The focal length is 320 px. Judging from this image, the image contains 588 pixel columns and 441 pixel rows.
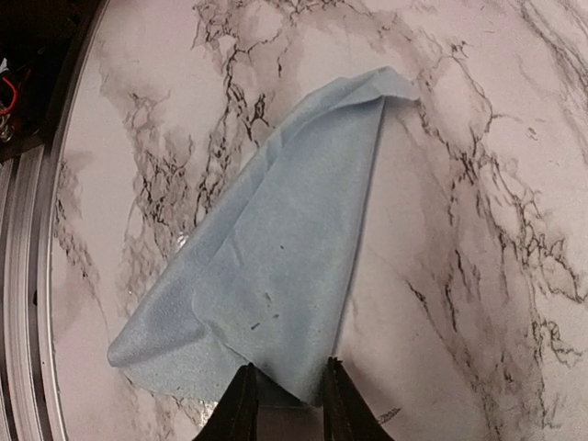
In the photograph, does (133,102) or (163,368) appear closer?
(163,368)

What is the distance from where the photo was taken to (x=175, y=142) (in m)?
0.130

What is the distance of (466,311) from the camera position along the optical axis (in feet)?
0.323

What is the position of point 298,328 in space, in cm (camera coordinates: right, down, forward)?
(0.4, 3.5, 9.8)

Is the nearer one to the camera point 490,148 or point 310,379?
point 310,379

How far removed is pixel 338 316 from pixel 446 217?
2.18 inches

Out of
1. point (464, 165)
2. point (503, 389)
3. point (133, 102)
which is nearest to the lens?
point (503, 389)

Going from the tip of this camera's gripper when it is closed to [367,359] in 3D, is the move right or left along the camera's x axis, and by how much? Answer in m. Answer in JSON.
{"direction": "right", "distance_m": 0.026}

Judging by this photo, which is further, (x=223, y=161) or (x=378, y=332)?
(x=223, y=161)

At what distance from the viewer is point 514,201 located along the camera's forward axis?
0.110 m

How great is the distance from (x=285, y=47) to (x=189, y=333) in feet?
0.448

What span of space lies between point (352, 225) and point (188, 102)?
0.093 metres

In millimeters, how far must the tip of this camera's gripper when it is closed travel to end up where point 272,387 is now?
7

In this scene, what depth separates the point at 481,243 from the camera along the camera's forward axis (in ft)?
0.348

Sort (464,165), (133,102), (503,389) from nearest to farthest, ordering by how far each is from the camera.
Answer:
(503,389), (464,165), (133,102)

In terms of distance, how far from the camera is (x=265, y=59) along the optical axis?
14.2cm

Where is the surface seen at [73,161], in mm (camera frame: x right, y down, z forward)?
(-107, -29, 132)

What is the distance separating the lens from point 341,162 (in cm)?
11.2

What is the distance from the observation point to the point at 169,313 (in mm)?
101

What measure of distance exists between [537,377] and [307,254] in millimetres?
106

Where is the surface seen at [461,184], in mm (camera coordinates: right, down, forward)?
(71, -14, 114)

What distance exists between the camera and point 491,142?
0.120 meters

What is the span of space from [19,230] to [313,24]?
0.191 m

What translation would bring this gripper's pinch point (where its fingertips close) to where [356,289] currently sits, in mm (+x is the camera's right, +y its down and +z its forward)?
(23, -27, 11)

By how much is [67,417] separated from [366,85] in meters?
0.185

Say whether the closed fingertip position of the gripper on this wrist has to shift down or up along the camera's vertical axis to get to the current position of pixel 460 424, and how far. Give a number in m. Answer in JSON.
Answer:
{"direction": "down", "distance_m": 0.022}

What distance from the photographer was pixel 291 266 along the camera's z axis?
0.104 m
